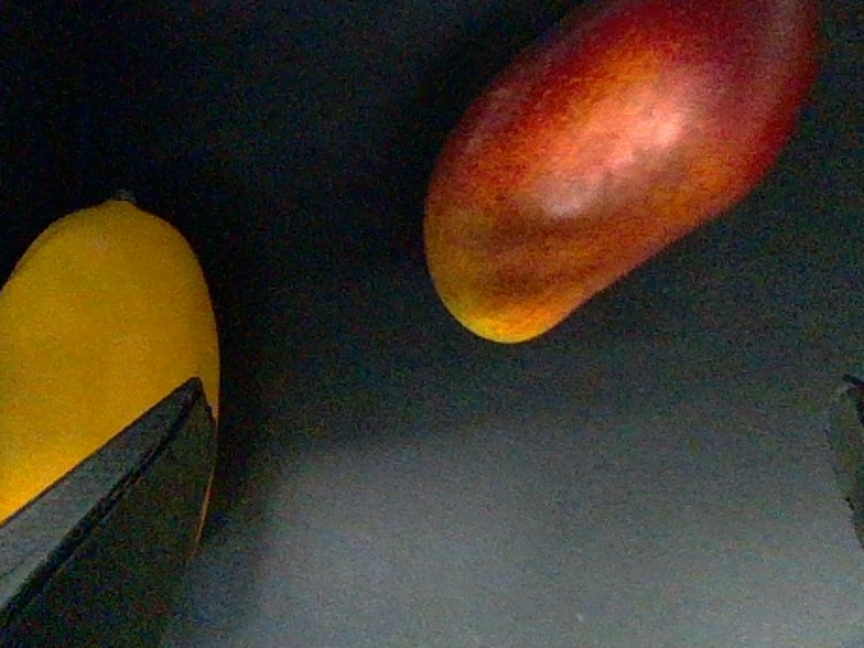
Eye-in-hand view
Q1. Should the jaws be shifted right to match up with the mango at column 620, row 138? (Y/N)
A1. Y

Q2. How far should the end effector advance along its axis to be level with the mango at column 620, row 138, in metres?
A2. 0.073 m

